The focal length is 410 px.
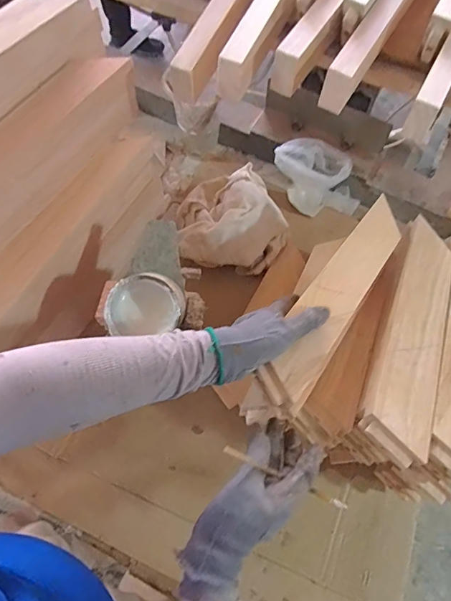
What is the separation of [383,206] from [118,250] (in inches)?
15.24

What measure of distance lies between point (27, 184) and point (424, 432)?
524mm

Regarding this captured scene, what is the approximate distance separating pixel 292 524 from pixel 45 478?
1.112ft

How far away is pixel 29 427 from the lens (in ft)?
1.010

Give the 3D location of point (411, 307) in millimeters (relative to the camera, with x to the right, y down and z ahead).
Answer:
(217, 9, 461)

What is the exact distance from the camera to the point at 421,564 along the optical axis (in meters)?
1.118

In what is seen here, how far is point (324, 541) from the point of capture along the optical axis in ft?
1.701

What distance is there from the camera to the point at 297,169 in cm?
72.0

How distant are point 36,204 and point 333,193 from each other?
0.507m

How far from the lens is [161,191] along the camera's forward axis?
681 mm

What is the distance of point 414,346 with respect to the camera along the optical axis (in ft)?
1.444

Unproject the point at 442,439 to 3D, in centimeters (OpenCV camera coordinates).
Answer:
(22.2, 14.2, 39.7)

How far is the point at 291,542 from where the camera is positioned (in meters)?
0.522

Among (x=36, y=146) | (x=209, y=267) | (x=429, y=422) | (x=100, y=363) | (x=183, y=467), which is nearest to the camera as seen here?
(x=100, y=363)

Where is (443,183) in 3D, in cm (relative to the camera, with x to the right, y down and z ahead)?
(40.6, -21.7, 74.0)

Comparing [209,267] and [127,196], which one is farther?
[209,267]

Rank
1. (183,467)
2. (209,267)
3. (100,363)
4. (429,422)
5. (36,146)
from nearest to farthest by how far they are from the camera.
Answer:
1. (100,363)
2. (429,422)
3. (36,146)
4. (183,467)
5. (209,267)

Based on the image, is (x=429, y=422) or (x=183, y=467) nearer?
(x=429, y=422)

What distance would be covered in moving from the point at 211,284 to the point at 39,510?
0.402m

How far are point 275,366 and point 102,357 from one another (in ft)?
0.579

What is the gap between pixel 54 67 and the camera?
521mm

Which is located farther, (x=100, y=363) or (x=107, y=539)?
(x=107, y=539)

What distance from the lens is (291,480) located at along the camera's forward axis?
0.374 meters
